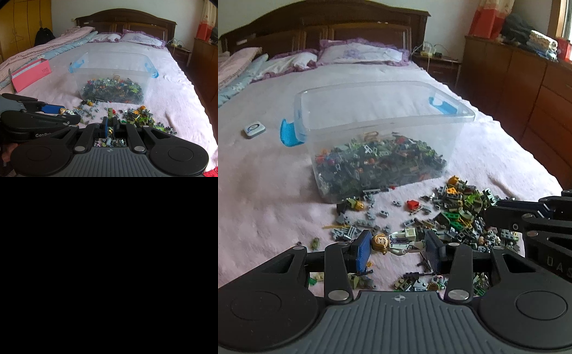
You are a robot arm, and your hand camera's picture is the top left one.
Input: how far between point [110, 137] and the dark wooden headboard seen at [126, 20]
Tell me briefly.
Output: My estimate is 6.7 ft.
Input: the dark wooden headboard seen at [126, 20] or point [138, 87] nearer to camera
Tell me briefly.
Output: Point [138, 87], by the look of it.
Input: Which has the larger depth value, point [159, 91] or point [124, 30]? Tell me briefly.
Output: The more distant is point [124, 30].
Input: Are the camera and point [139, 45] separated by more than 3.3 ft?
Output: yes
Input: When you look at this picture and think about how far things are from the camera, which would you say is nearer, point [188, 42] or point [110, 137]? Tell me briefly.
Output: That would be point [110, 137].
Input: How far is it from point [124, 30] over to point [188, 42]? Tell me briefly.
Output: About 4.4 ft, straight-line.
